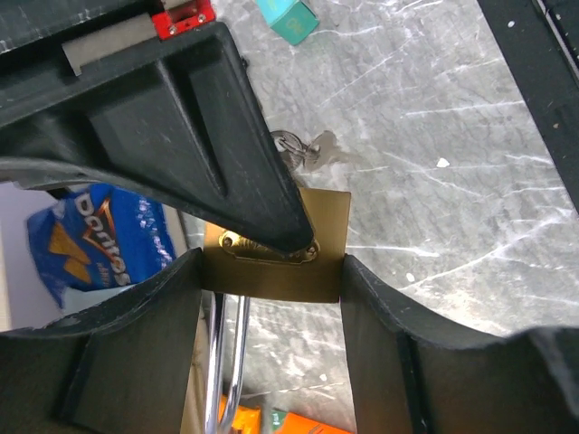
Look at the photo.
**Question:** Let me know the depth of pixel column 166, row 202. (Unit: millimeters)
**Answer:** 120 mm

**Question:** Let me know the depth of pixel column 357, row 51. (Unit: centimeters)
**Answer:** 36 cm

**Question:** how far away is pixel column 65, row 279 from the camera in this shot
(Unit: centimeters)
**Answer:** 53 cm

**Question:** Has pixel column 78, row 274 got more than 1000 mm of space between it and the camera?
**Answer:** no

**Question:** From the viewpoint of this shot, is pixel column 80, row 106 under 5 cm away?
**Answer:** no

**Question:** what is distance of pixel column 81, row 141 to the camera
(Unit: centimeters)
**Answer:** 11 cm

